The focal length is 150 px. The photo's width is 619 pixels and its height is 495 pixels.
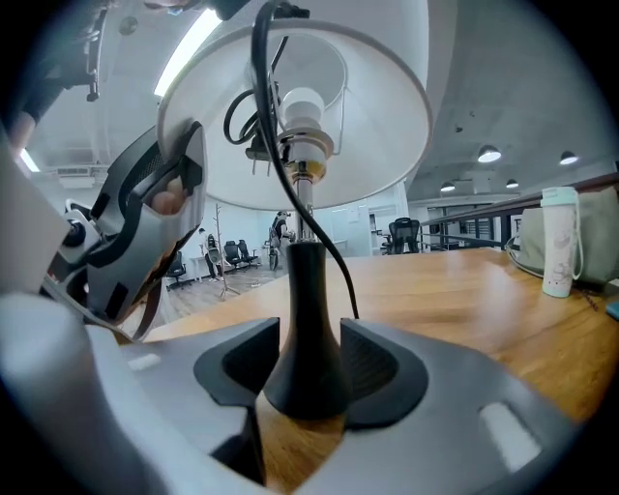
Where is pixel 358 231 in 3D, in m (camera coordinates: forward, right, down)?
(3.904, 1.312, -0.435)

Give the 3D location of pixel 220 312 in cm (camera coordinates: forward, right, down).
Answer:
(29.3, -21.1, 15.3)

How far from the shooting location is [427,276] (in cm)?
35.2

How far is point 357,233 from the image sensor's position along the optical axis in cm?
390.7

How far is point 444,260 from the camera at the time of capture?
47.4 cm

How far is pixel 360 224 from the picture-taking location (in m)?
3.893

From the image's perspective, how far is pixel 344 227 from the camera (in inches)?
158.23

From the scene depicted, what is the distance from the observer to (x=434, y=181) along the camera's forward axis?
4666 millimetres

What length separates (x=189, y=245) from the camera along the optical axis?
3.599m

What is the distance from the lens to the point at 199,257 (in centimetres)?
359.8

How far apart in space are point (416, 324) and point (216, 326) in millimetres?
354

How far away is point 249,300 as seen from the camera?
365 mm

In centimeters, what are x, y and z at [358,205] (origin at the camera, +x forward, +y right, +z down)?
(393.3, 134.4, -118.2)
